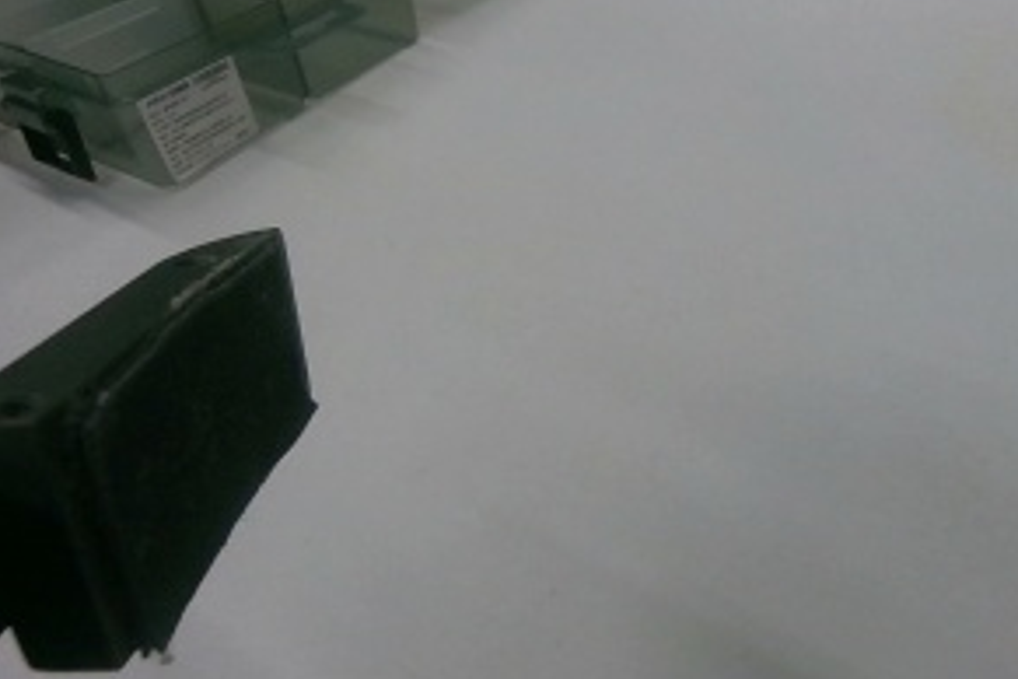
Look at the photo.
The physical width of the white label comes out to 3.1 centimeters.
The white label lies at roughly 24.1 centimeters from the camera.
